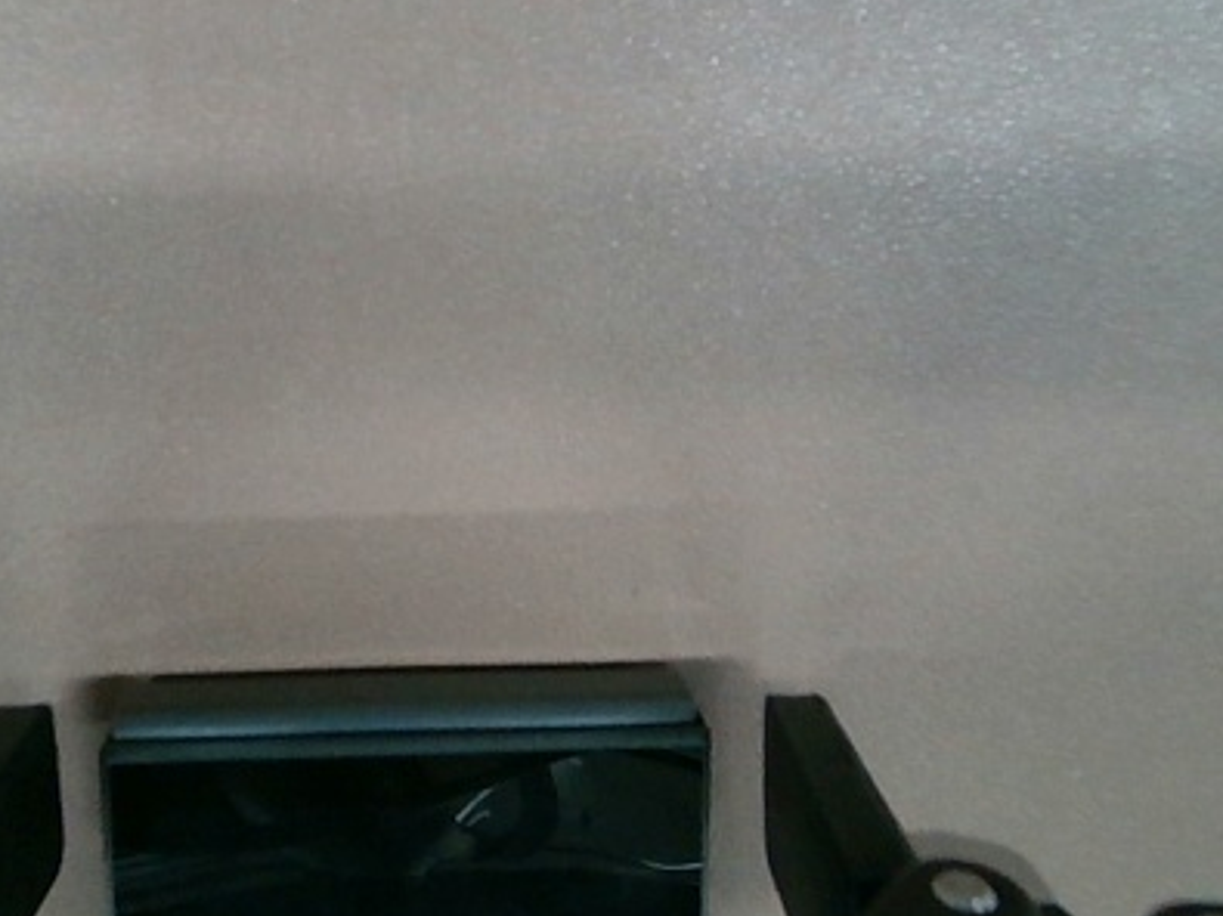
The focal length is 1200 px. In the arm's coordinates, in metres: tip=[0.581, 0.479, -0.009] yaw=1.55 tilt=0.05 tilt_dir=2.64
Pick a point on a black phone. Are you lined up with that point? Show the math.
Black phone: at (407, 840)
Spot straight below the gripper: (411, 722)
Offset right in the picture ≈ 0.000 m
Offset up in the picture ≈ -0.004 m
Picture right, in the arm's axes = (cos(yaw), sin(yaw)) = (cos(1.55), sin(1.55)) = (0.021, 1.000)
Picture up, in the arm's axes = (-sin(yaw), cos(yaw)) = (-1.000, 0.021)
Move = offset right · picture right + offset up · picture up = 0.000 · (0.021, 1.000) + (-0.004) · (-1.000, 0.021) = (0.004, 0.000) m
Target = tip + move = (0.581, 0.479) + (0.004, 0.000) = (0.585, 0.479) m
Distance to move = √(0.004² + 0.000²) = 0.004 m
Lined up (within 0.02 m)? 0.004 < 0.02, so yes
